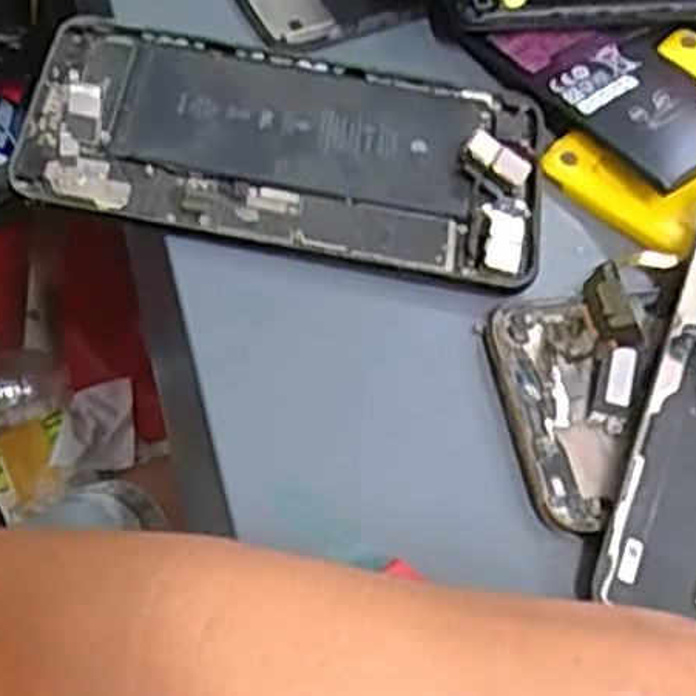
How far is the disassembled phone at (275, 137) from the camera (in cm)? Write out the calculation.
Edges: (28, 104), (541, 200)
Real size parallel to the image plane ≈ 15.8 cm
Size in the image = √((541 - 28)² + (200 - 104)²) = 522 px
Focal length ≈ 990 px
Distance from the camera = focal length × real size / size in the image = 990 × 15.8 / 522 = 30.0 cm
